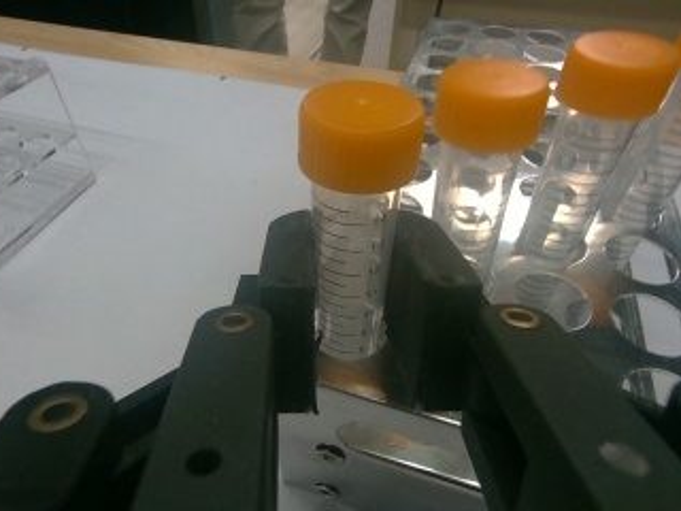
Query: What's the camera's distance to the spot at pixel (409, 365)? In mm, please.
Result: 86 millimeters
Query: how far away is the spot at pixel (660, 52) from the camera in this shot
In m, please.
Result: 0.097 meters
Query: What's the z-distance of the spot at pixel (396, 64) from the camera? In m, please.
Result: 1.504 meters
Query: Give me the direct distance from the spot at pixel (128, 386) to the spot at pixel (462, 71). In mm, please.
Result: 164 millimeters
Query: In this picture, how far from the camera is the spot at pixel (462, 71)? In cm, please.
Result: 9.0 centimeters
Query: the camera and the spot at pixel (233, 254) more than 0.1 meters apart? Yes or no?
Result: Yes
